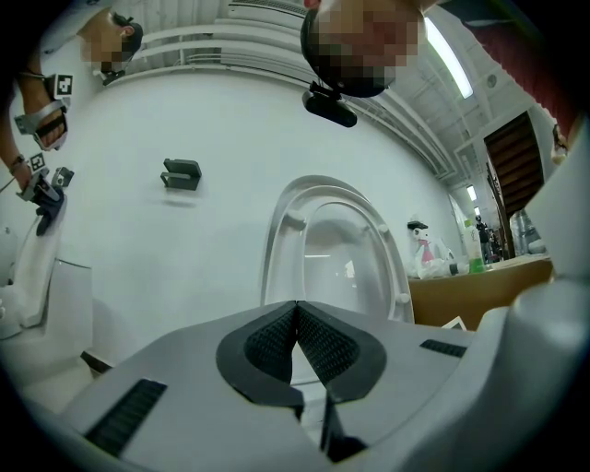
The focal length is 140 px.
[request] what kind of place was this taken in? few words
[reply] Indoor room, mock bathroom setup
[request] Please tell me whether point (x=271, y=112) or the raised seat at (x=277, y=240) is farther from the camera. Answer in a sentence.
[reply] Ranking point (x=271, y=112) and the raised seat at (x=277, y=240) by depth, the farther comes out as point (x=271, y=112).
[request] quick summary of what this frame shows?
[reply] A fisheye view past a gripper's dark jaws shows a raised white toilet seat against a white wall, with two people with blurred faces at the top and a cluttered ledge on the right.
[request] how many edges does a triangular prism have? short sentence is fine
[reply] A triangular prism has nine edges.
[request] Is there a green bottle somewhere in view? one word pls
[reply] Yes
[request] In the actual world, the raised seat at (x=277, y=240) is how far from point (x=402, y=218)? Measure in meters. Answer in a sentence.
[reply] The Euclidean distance from the raised seat at (x=277, y=240) to point (x=402, y=218) measures 1.323 m.
